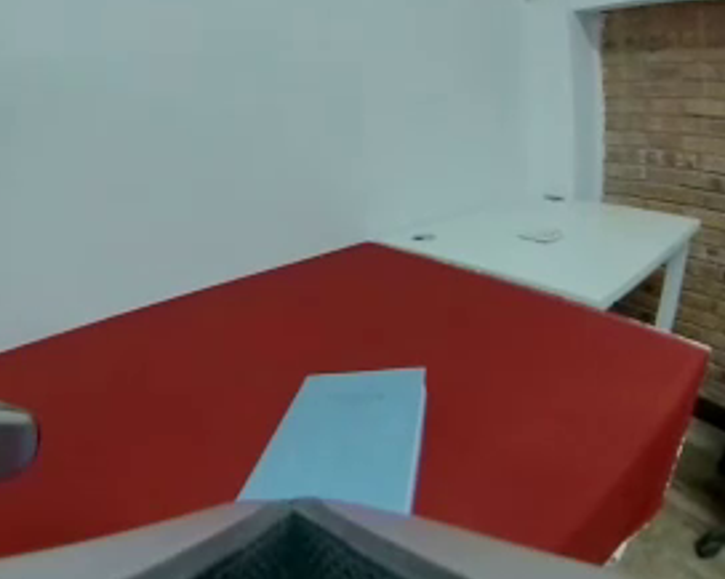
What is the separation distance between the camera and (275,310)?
721mm

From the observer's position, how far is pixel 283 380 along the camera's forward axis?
51.5 centimetres

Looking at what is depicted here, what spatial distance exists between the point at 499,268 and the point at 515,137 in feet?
2.552

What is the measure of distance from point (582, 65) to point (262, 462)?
1626 millimetres

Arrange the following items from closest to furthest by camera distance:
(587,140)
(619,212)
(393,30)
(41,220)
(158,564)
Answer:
(158,564), (41,220), (393,30), (619,212), (587,140)

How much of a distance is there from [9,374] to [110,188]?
413 millimetres

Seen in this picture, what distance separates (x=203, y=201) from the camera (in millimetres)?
815

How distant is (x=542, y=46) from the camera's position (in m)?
1.306

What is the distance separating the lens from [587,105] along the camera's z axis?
1.368 m

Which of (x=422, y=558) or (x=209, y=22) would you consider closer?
(x=422, y=558)

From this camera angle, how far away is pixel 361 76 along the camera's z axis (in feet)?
3.181

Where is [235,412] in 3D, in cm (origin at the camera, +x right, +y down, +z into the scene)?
(-14.9, 14.9, 45.3)

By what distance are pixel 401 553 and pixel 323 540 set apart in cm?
2.2

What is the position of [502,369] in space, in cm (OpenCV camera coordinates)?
(18.1, 10.1, 51.1)

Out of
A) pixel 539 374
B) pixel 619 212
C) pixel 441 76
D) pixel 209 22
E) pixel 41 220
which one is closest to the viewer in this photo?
pixel 539 374

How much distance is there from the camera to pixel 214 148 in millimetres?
800

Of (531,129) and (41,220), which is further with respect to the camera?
(531,129)

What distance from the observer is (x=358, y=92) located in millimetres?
975

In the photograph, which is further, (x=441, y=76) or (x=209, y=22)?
(x=441, y=76)

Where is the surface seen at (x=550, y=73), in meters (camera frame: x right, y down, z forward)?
(0.689, -0.761, 1.323)

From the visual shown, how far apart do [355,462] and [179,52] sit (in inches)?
32.49

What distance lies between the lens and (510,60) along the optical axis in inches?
50.59

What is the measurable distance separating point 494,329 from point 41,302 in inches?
33.33
